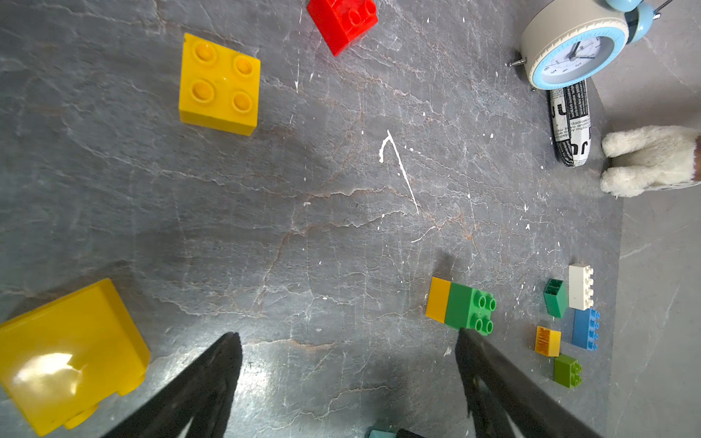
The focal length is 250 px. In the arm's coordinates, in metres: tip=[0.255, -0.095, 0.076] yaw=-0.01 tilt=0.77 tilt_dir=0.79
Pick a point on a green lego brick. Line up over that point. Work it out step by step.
Green lego brick: at (568, 368)
Where the gripper would land: (291, 304)
Gap right in the image ≈ 0.411 m
Gap up in the image ≈ -0.153 m
Image right, in the arm's axes = (cos(yaw), sin(yaw)) = (cos(-0.01), sin(-0.01)) = (1.000, -0.010)
Image up, in the arm's axes = (-sin(yaw), cos(yaw)) = (0.010, 1.000)
Move = gap right * image right + gap up * image up = 0.411 * (1.000, -0.010) + (-0.153) * (0.010, 1.000) = (0.409, -0.157) m
Goal = tip + move = (0.255, -0.095) + (0.409, -0.157) = (0.664, -0.252) m
Distance to move = sqrt(0.409^2 + (-0.157)^2) = 0.438 m
Already lined up (within 0.02 m)? 0.438 >= 0.02, so no
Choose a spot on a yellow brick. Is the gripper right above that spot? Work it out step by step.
Yellow brick: at (220, 76)
Where the gripper would land: (291, 304)
Gap right in the image ≈ -0.043 m
Gap up in the image ≈ 0.108 m
Image right, in the arm's axes = (cos(yaw), sin(yaw)) = (cos(-0.01), sin(-0.01)) = (1.000, -0.010)
Image up, in the arm's axes = (-sin(yaw), cos(yaw)) = (0.010, 1.000)
Move = gap right * image right + gap up * image up = -0.043 * (1.000, -0.010) + 0.108 * (0.010, 1.000) = (-0.042, 0.108) m
Goal = tip + move = (0.255, -0.095) + (-0.042, 0.108) = (0.213, 0.013) m
Distance to move = sqrt((-0.042)^2 + 0.108^2) = 0.116 m
Lined up (within 0.02 m)? 0.116 >= 0.02, so no
